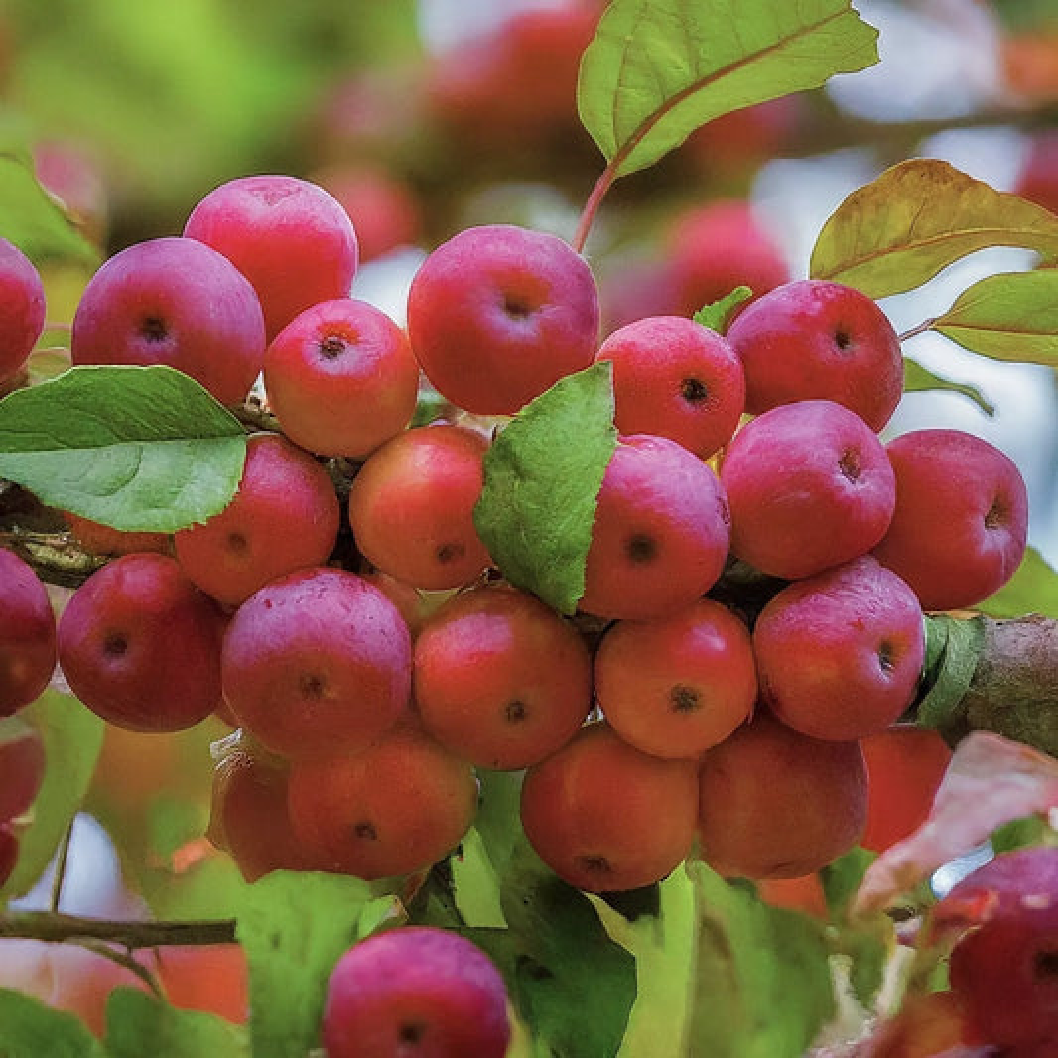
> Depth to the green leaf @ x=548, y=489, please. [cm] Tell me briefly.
The camera is 38.2 cm from the green leaf @ x=548, y=489.
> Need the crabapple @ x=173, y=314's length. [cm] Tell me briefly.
2.6 cm or so.
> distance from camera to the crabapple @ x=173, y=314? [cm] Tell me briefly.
Somewhere near 39.6 cm.
